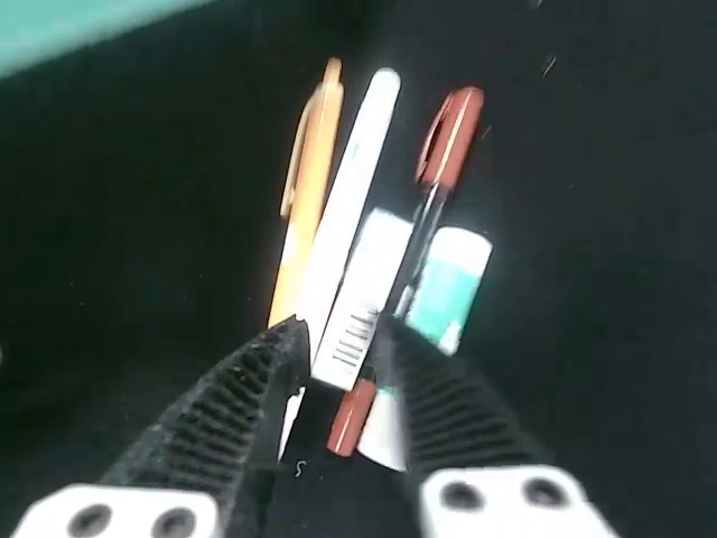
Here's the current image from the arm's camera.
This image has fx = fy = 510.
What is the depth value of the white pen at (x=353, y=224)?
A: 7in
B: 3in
A
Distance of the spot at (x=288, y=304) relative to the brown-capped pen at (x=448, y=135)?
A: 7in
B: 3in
B
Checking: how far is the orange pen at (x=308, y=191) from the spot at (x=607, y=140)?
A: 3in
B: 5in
B
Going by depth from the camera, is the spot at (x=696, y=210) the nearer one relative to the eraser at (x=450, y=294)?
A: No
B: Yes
A
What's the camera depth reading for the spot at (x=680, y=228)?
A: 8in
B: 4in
A
